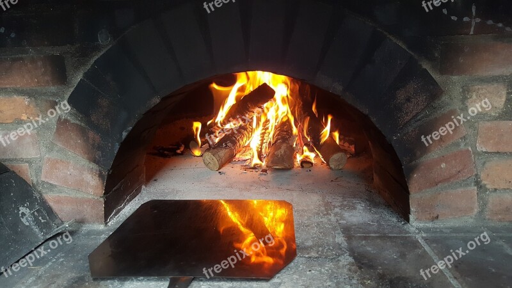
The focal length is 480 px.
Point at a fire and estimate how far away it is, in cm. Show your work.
Position in the image: (265, 117)
Edge pixels: (195, 122), (337, 132)
Size in pixels = sqrt((337 - 195)**2 + (132 - 122)**2) = 142 px
Actual size ~ 54.3 cm
Distance = focal length * actual size / size in pixels = 480 * 54.3 / 142 = 183.5 cm
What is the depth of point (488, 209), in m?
1.266
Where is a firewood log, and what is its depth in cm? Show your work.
Position in the image: (326, 146)
Edge pixels: (308, 113), (341, 168)
Size in pixels = sqrt((341 - 308)**2 + (168 - 113)**2) = 64 px
Actual size ~ 22.2 cm
Distance = focal length * actual size / size in pixels = 480 * 22.2 / 64 = 166.5 cm
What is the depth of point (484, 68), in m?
1.217
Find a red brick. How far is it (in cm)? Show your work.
Position in the image: (441, 171)
Edge pixels: (408, 182), (473, 160)
Size in pixels = sqrt((473 - 408)**2 + (182 - 160)**2) = 69 px
Actual size ~ 17.8 cm
Distance = focal length * actual size / size in pixels = 480 * 17.8 / 69 = 123.8 cm
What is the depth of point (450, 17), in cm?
119.3
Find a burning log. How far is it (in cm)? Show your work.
Position in the image: (237, 111)
Edge pixels: (189, 146), (271, 88)
Size in pixels = sqrt((271 - 189)**2 + (146 - 88)**2) = 100 px
Actual size ~ 38.0 cm
Distance = focal length * actual size / size in pixels = 480 * 38.0 / 100 = 182.4 cm
